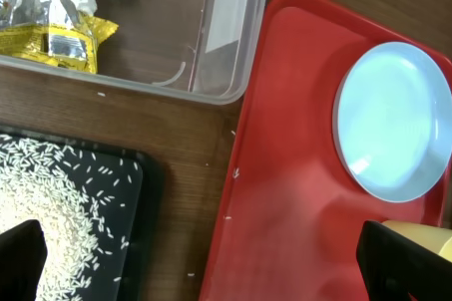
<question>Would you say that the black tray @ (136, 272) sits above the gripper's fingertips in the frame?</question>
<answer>No</answer>
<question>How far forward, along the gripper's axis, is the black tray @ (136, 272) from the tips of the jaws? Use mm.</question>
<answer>Roughly 127 millimetres</answer>
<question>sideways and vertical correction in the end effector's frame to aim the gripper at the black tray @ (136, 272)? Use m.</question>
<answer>Left by 0.060 metres; down by 0.173 metres</answer>
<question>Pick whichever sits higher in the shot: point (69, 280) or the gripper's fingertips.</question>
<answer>The gripper's fingertips</answer>
